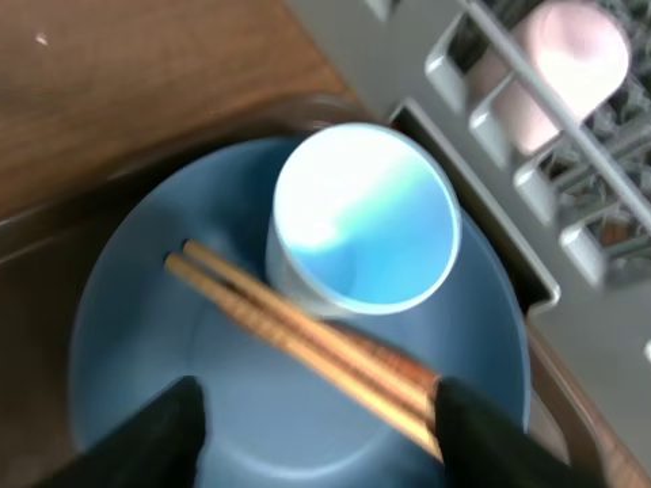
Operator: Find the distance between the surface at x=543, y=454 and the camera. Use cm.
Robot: about 6.2cm
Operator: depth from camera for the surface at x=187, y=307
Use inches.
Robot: about 8.6in
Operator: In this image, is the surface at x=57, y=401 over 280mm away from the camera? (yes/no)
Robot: no
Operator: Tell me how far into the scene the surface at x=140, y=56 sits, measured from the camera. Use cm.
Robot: about 26.7cm
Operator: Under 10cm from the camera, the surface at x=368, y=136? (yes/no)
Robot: no
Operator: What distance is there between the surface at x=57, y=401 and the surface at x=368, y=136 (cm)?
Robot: about 18.2cm
